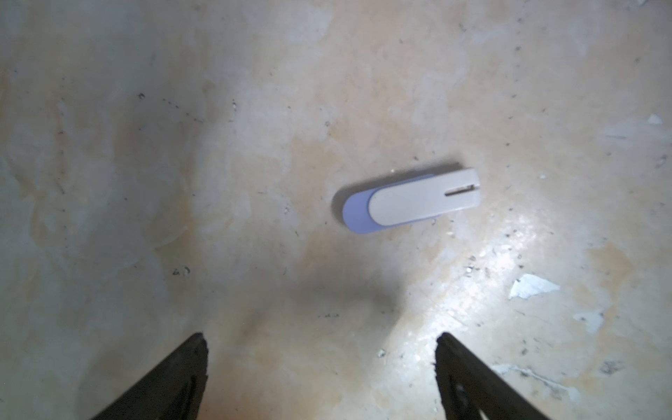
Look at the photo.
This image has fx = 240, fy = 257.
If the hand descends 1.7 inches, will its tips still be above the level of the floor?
no
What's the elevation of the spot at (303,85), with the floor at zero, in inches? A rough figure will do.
0 inches
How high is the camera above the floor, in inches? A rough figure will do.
5 inches
